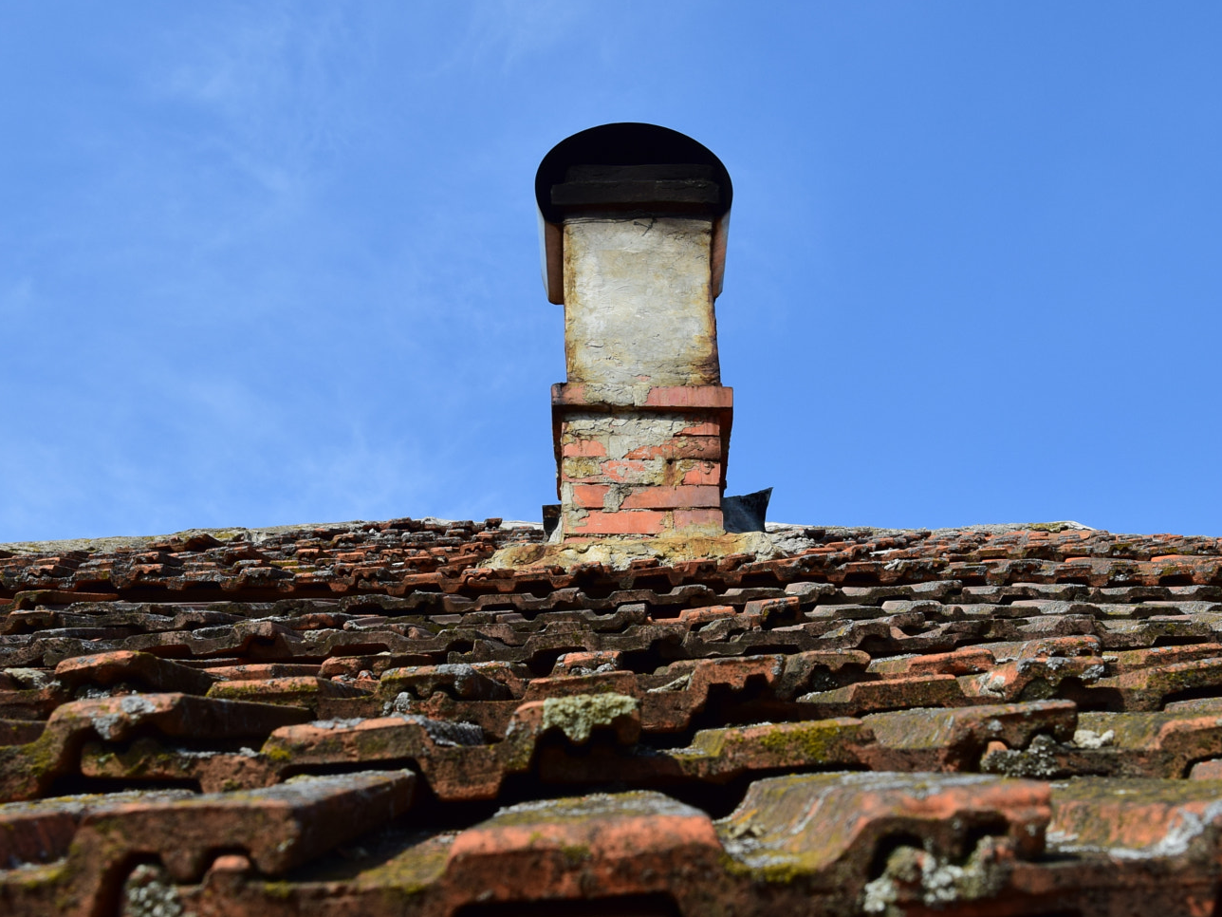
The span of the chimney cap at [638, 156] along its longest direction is 1.7 ft.
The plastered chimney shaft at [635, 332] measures 1.3 ft across.
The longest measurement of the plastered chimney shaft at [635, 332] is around 3.6 ft.
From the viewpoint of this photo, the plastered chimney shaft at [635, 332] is 10.3 ft away.
